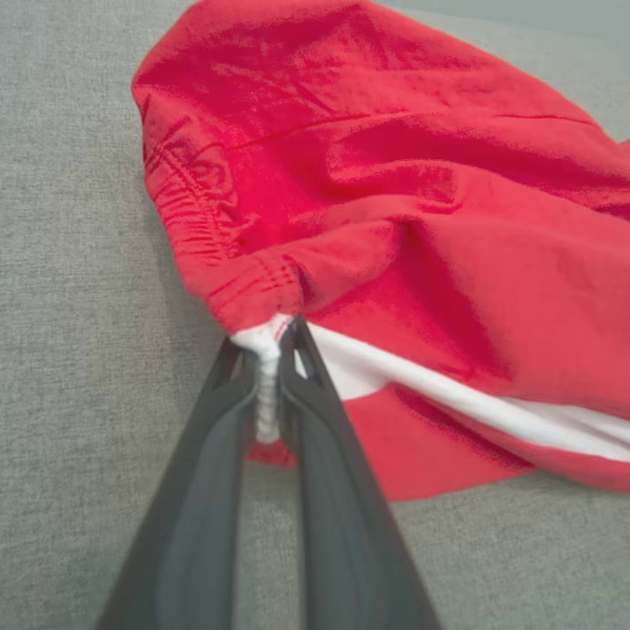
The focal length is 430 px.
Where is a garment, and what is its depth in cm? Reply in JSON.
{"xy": [397, 198], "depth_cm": 15.0}
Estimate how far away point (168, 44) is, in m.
0.148
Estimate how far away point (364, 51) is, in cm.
16.2
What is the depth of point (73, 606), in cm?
12.5
